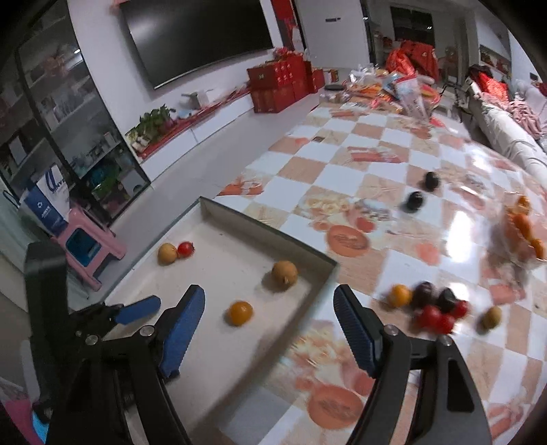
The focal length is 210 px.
Query: Find the depth of the spot at (327, 326).
Result: 17.6 cm
Query: Work out how far the spot at (255, 241) is from the camera's viewpoint.
Result: 25.0 cm
Query: Checking: how far is the spot at (170, 69) from my camera right now?
Result: 129.6 cm
Query: I'd like to know which is nearer the camera: the spot at (201, 400) or the spot at (203, 224).
Result: the spot at (201, 400)
Query: Distance, the spot at (200, 181) to the spot at (170, 69)?
Result: 117.1 cm
Query: depth of the spot at (116, 188)
Result: 129.9 cm
